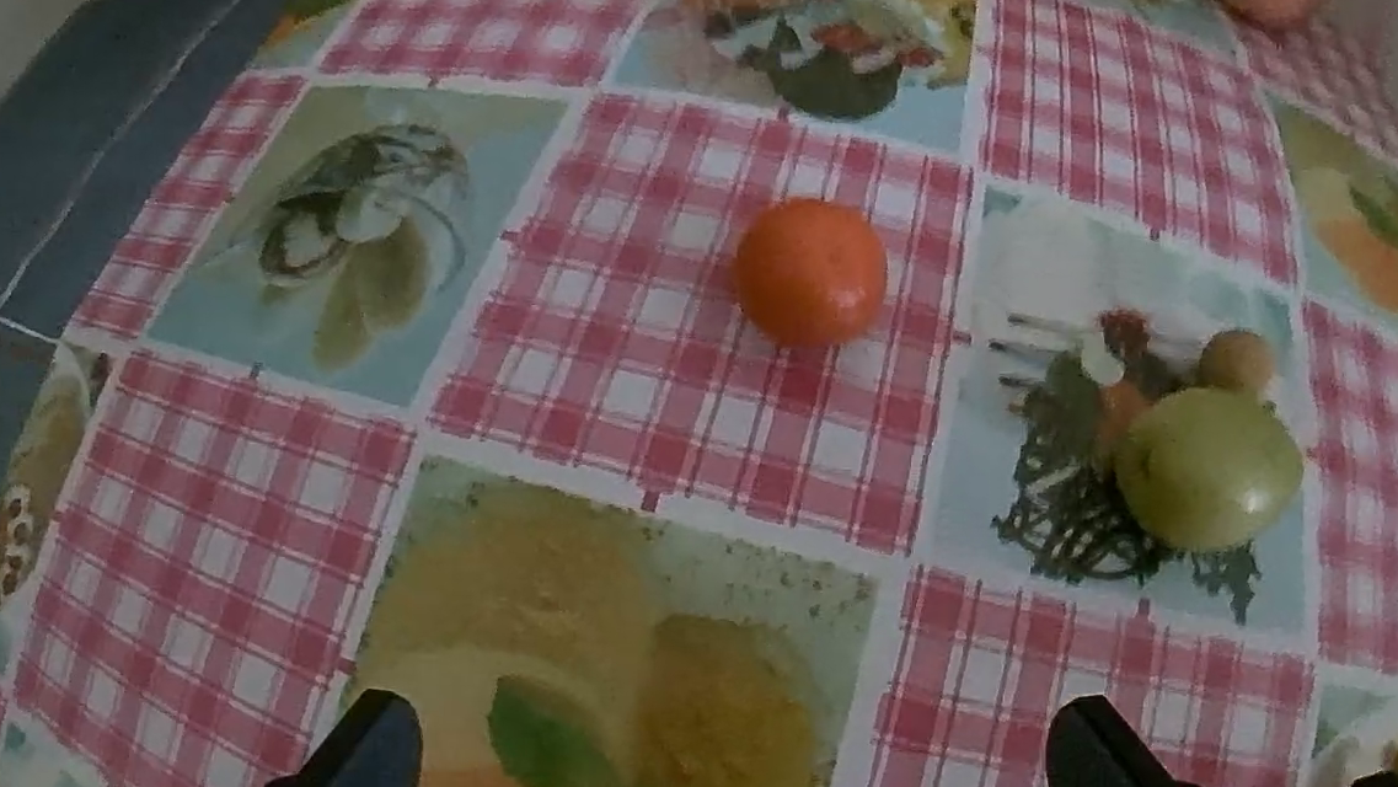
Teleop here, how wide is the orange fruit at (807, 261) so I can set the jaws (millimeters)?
35
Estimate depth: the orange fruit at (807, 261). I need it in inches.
6.4
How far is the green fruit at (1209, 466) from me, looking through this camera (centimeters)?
14.1
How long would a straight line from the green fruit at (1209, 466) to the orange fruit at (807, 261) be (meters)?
0.101
